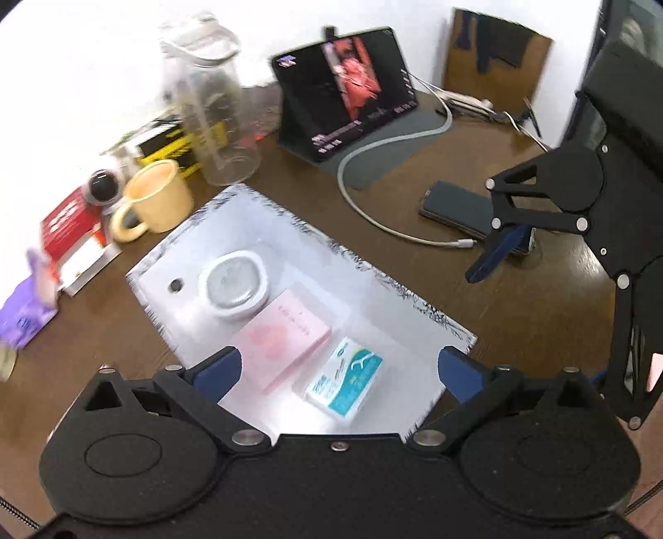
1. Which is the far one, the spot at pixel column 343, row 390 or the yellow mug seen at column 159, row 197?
The yellow mug seen at column 159, row 197
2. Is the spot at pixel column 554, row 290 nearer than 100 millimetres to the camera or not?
No
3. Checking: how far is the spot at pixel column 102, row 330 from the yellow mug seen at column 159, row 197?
Roughly 203 millimetres
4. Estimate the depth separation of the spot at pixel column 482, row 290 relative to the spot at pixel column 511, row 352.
Roughly 45 millimetres
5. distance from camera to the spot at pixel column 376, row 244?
Roughly 373 millimetres
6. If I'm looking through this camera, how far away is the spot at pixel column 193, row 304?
Roughly 320 millimetres
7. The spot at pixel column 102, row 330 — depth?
Roughly 325 millimetres
